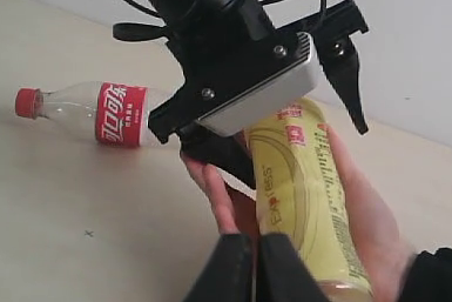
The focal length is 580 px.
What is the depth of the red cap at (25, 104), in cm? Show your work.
Actual span ≈ 3.1 cm
Edges: (24, 117), (28, 88)
Span in pixels = √((28 − 24)² + (117 − 88)²) = 29 px
Depth = focal length × actual span ÷ span in pixels = 580 × 3.1 ÷ 29 = 62.0 cm
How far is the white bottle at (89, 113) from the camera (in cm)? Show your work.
Actual span ≈ 6.1 cm
Edges: (86, 139), (93, 82)
Span in pixels = √((93 − 86)² + (139 − 82)²) = 57 px
Depth = focal length × actual span ÷ span in pixels = 580 × 6.1 ÷ 57 = 62.1 cm
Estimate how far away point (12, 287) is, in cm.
43.4
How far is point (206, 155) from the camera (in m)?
0.388
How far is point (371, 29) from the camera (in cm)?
71.3
